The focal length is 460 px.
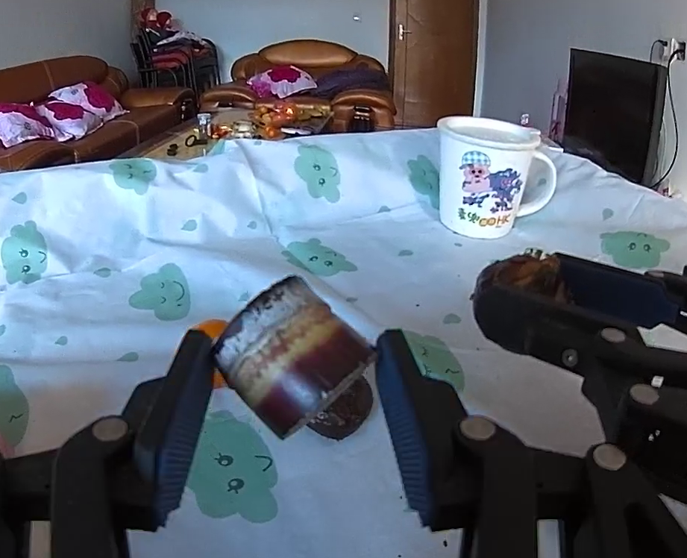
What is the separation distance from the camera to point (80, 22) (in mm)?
2906

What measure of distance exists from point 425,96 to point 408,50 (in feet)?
1.580

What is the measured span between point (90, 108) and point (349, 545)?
3.042 metres

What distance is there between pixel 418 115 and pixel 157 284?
14.115 feet

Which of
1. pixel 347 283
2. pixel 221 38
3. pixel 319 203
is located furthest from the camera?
pixel 221 38

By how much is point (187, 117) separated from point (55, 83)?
1.117 meters

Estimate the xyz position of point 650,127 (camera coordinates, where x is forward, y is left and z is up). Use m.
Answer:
(1.250, -1.079, 0.474)

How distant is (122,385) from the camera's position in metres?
0.226

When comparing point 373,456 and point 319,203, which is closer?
point 373,456

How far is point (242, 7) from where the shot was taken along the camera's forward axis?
375.5 centimetres

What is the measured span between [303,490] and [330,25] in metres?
4.402

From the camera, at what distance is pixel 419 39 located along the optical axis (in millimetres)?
3875

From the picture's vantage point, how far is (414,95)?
412.8 centimetres

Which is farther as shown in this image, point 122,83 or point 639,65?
point 122,83

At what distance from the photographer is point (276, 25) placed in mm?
3838

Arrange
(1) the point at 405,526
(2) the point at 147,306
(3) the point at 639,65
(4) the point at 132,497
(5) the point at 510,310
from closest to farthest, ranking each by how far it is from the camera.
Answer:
(4) the point at 132,497
(5) the point at 510,310
(1) the point at 405,526
(2) the point at 147,306
(3) the point at 639,65

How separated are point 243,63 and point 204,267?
394.9 cm

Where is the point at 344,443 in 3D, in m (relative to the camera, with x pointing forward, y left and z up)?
(0.209, -0.002, -0.079)

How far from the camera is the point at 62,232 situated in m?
0.332

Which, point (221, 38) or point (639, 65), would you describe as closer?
point (639, 65)

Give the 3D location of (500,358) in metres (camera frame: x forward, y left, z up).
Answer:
(0.263, -0.095, -0.049)

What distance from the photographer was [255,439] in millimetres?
208

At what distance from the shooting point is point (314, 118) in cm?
234.0
